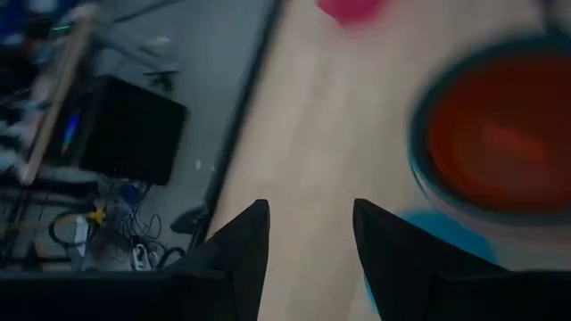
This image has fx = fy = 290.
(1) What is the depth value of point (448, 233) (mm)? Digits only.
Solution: 301
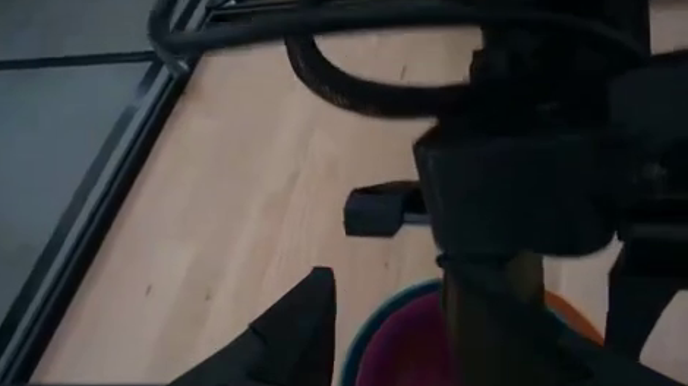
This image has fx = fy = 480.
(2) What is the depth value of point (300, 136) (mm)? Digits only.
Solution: 550
